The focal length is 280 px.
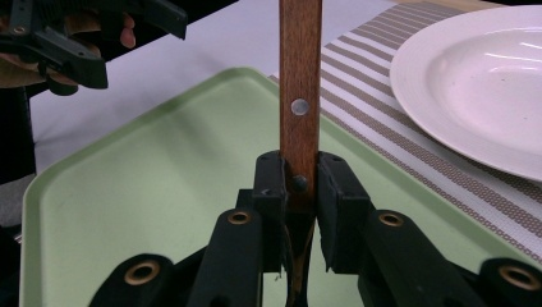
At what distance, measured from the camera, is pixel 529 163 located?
165mm

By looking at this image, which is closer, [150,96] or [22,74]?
[22,74]

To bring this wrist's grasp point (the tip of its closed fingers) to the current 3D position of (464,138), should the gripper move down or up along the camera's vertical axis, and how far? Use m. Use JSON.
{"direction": "up", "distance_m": 0.019}

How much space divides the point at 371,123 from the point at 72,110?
0.39 m

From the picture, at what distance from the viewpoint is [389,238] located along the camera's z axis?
0.198ft

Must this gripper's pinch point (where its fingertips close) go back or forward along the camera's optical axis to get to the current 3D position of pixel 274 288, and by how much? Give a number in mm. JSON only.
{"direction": "forward", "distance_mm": 63}

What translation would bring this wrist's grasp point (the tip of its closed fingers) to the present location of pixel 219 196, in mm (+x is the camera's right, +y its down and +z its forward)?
(-51, 27, 119)

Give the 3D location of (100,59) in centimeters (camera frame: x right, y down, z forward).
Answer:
(-10.1, -5.6, 16.4)

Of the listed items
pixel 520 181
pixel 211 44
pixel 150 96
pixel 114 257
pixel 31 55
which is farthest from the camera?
pixel 211 44

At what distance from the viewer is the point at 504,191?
0.611 ft

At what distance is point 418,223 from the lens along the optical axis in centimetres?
18.2

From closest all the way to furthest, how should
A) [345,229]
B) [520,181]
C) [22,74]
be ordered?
[345,229] → [520,181] → [22,74]

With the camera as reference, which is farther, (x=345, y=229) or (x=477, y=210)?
(x=477, y=210)

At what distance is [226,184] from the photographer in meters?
0.24

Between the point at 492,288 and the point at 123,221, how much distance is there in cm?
25.0

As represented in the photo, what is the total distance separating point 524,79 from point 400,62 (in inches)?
4.14

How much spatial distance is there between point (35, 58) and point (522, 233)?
1.029ft

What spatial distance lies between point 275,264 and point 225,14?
498 millimetres

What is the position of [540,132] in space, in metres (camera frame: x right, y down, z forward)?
(0.198, -0.016, 0.202)

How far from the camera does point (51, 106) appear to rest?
400 millimetres

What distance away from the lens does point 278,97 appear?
0.29 meters

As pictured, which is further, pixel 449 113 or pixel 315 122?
pixel 449 113

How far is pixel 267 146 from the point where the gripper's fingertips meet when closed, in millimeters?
145

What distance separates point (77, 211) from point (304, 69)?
0.869ft

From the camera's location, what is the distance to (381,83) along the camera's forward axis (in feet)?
0.93

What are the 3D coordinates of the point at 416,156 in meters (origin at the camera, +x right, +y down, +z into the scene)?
(0.115, 0.002, 0.218)

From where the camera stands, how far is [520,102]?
0.22 meters
